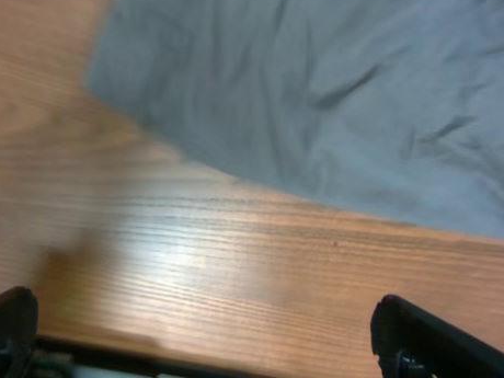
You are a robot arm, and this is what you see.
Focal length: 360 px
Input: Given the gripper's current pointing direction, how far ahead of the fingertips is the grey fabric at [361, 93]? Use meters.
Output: approx. 0.180 m
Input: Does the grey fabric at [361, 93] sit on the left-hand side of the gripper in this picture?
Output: no
